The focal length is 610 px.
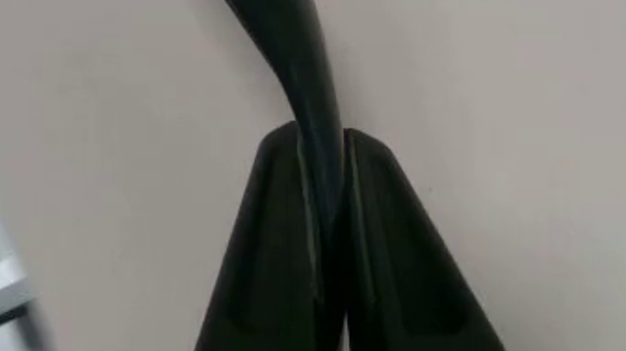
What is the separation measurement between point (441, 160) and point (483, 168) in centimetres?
1.2

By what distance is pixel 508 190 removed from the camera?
168 mm

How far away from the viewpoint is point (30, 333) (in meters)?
0.662

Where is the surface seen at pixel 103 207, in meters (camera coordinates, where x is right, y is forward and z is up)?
(-0.051, 0.143, -0.008)

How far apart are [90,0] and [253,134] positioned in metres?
0.055

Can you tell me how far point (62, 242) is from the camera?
140mm

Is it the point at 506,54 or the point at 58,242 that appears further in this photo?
the point at 506,54

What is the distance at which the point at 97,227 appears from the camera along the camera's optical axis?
142 mm

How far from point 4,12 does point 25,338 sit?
0.613m

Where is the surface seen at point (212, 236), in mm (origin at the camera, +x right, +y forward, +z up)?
(-25, 147, -15)

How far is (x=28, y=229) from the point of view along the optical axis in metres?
0.139

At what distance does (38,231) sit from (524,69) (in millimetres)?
139

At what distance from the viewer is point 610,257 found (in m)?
0.170

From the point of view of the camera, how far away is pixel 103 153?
0.478 feet

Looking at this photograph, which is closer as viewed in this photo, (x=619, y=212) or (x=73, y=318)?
(x=73, y=318)

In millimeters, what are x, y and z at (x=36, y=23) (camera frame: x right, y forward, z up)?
(-71, 149, 39)

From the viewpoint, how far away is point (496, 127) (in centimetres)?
17.1

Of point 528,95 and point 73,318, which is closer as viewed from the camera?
point 73,318

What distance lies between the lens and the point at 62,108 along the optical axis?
14.6cm

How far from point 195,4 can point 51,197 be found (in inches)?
2.47

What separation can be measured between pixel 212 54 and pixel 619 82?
0.121 metres
